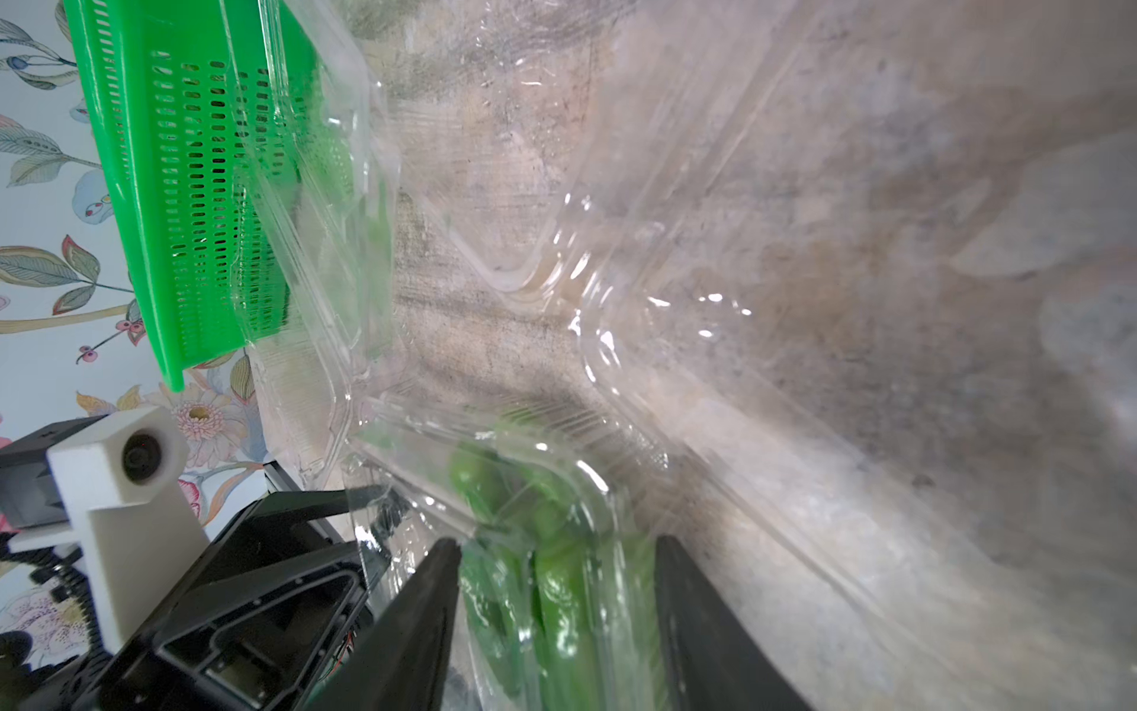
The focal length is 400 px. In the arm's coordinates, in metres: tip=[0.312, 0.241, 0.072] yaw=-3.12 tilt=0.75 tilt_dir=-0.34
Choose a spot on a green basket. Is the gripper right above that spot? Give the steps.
Green basket: at (179, 114)
Where the gripper would land: (672, 465)
Gap right in the image ≈ -0.280 m
Gap up in the image ≈ 0.139 m
Image right, in the arm's axes = (cos(yaw), sin(yaw)) = (cos(-3.12), sin(-3.12)) = (-1.000, -0.022)
Image up, in the arm's axes = (-sin(yaw), cos(yaw)) = (0.022, -1.000)
Move = gap right × image right + gap up × image up = -0.280 × (-1.000, -0.022) + 0.139 × (0.022, -1.000) = (0.283, -0.133) m
Target = tip + move = (0.312, 0.241) + (0.283, -0.133) = (0.595, 0.108) m
Length of the move = √(0.283² + (-0.133)²) = 0.313 m
Lined up (within 0.02 m)? 0.313 ≥ 0.02, so no
